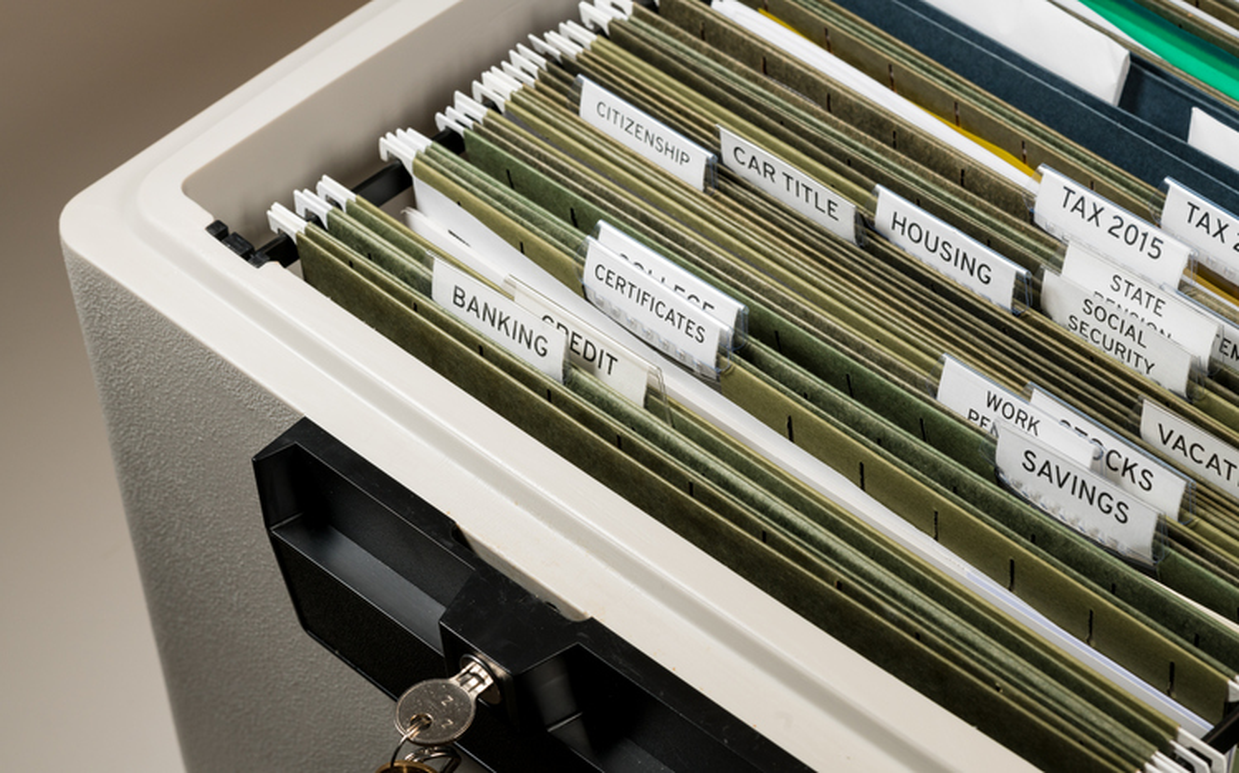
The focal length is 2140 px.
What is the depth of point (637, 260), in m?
0.710
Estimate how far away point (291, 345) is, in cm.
68.6
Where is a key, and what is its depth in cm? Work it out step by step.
Position in the image: (444, 705)
Opposite edges: (401, 734), (488, 674)
Span in the image = sqrt((488 - 401)^2 + (734 - 674)^2) = 106 px
Physical span: about 3.1 cm
Depth = focal length * physical span / span in the image = 2140 * 3.1 / 106 = 62.6 cm
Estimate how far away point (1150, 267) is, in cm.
70.3
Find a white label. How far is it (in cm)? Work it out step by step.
Position in the image: (1076, 494)
Opposite edges: (998, 444), (1152, 543)
Span in the image = sqrt((1152 - 998)^2 + (543 - 444)^2) = 183 px
Physical span: about 5.6 cm
Depth = focal length * physical span / span in the image = 2140 * 5.6 / 183 = 65.5 cm
